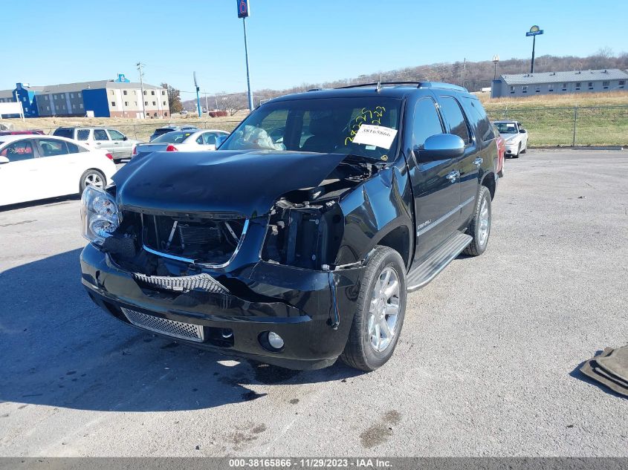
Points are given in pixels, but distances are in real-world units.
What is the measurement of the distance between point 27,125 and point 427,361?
55.3 meters

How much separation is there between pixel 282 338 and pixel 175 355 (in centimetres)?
136

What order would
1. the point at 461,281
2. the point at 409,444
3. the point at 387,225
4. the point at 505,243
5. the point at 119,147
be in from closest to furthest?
1. the point at 409,444
2. the point at 387,225
3. the point at 461,281
4. the point at 505,243
5. the point at 119,147

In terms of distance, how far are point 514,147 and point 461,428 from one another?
18390 mm

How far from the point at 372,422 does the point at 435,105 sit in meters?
3.08

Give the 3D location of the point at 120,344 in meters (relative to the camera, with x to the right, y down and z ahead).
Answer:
(-1.56, 0.88, 4.00)

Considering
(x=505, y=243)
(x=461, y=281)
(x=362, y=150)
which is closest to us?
(x=362, y=150)

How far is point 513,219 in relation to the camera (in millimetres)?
8477

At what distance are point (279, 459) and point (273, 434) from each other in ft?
0.74

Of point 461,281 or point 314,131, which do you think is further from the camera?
point 461,281

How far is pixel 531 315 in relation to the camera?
446cm

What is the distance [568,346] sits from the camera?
3854 millimetres

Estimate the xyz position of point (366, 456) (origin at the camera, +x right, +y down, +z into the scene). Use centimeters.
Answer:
(28, 118, 266)

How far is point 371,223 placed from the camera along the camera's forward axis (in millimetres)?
3234

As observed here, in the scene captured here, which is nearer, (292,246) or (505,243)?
(292,246)

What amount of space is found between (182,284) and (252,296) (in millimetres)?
462

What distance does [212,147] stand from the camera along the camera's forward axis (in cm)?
1556

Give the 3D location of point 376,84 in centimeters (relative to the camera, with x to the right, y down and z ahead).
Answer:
(63, -152, 503)

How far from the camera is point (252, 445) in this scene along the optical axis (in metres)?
2.78

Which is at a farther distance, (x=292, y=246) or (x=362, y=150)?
(x=362, y=150)

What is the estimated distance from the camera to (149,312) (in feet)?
10.2

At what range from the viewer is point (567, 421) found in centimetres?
292

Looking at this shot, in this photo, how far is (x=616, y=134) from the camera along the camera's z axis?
97.1 ft
